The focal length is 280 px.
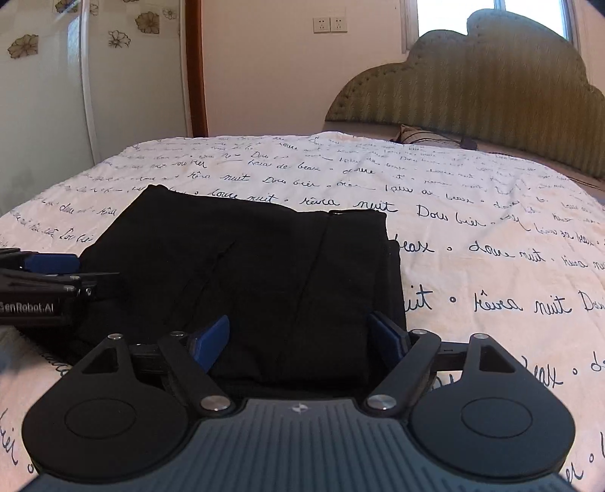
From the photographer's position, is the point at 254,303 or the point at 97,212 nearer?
the point at 254,303

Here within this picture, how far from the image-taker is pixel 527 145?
106.0 centimetres

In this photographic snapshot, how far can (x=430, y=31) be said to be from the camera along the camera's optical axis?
0.925 metres

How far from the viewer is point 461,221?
26.6cm

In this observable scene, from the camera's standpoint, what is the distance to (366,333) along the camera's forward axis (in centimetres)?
12.6

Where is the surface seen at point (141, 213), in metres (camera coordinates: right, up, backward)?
(-0.163, 0.043, -0.252)

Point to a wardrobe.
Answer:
(57,95)

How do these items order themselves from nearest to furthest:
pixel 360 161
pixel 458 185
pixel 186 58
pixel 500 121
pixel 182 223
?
pixel 182 223, pixel 458 185, pixel 360 161, pixel 500 121, pixel 186 58

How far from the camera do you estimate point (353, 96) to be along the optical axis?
120.9 centimetres

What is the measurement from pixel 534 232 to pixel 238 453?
0.359m

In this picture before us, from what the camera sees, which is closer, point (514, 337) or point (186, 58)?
point (514, 337)

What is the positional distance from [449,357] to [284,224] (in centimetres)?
15.2

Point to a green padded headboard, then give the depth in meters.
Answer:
[492,95], 0.995 meters

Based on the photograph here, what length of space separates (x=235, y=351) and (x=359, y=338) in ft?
0.189

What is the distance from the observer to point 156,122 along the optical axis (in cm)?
114.3

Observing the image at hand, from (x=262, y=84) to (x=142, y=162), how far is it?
3.488 feet

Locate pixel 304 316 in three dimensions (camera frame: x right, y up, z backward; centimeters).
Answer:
(0.2, -3.0, -13.6)

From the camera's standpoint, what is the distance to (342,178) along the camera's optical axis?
38.1 cm

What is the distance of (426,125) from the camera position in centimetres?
118.6
